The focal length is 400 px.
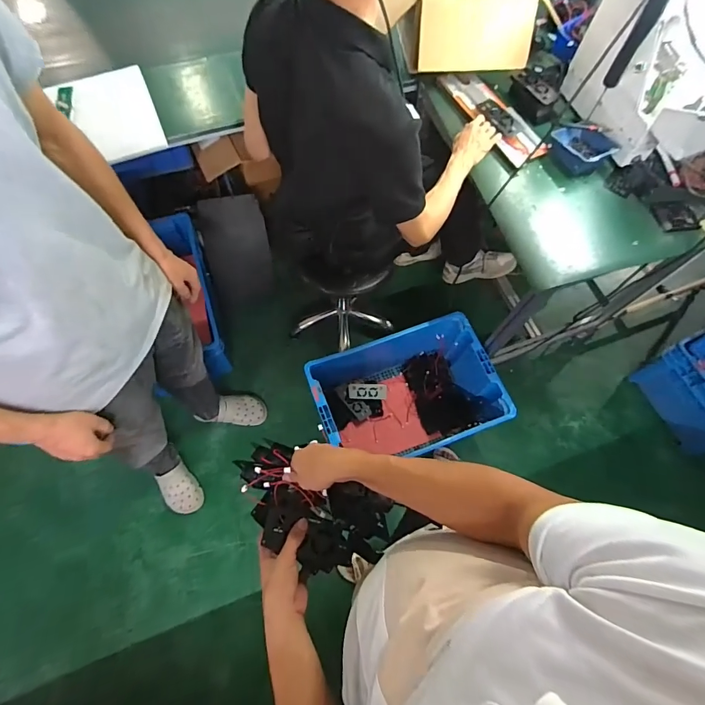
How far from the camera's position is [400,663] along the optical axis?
0.35m

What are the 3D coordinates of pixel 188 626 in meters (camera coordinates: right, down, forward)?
(-0.562, 0.940, 1.360)

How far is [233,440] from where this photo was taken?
1491mm

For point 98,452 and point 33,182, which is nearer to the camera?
point 33,182

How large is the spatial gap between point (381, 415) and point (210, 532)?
2.458ft

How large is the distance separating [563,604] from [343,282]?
108.8cm

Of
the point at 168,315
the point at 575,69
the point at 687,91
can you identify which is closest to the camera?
the point at 168,315

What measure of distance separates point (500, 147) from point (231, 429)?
127.5 centimetres

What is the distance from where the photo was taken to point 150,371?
83.8 centimetres

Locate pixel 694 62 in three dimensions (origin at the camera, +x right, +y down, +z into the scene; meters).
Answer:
(0.796, -0.674, 0.921)

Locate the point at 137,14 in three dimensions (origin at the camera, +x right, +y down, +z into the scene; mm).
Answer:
(-875, -1377, 1613)

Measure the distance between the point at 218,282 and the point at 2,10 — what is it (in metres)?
1.18

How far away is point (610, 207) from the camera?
1.03 m

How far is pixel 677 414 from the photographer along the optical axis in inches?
60.06

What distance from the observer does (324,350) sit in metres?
1.59

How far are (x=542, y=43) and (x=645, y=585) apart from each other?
1.60 m

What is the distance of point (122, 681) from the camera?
1.24 m

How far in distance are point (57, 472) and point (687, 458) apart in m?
2.40

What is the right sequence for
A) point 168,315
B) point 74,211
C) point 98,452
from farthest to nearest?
point 168,315, point 98,452, point 74,211

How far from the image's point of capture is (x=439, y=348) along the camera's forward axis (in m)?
1.56

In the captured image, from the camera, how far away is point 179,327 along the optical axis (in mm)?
887

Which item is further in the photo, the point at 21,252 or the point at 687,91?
the point at 687,91

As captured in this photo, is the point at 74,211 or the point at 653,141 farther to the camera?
the point at 653,141
